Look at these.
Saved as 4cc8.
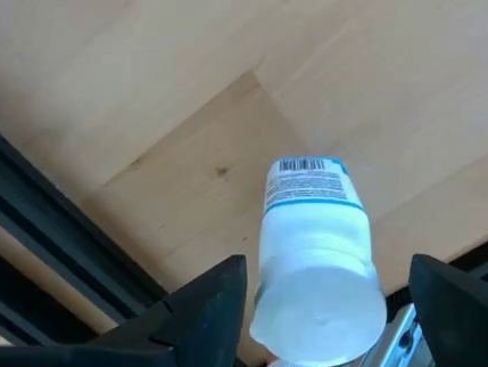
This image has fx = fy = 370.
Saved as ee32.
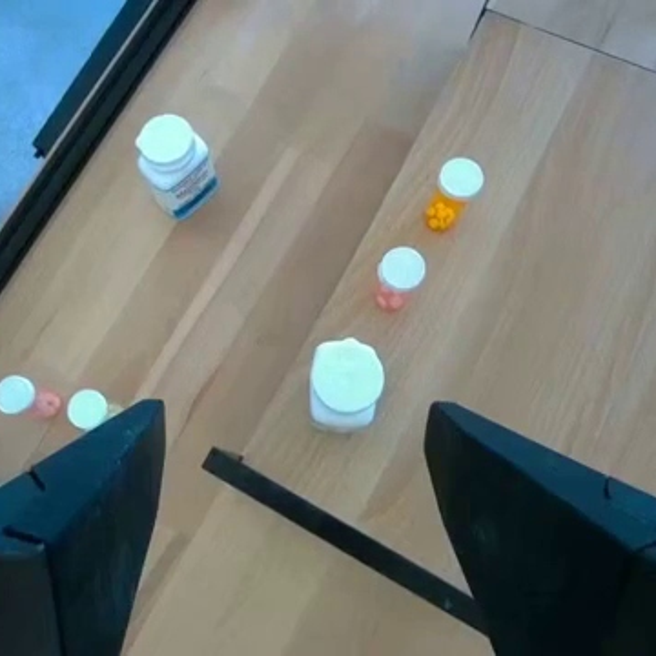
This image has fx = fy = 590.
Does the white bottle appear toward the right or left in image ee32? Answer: left
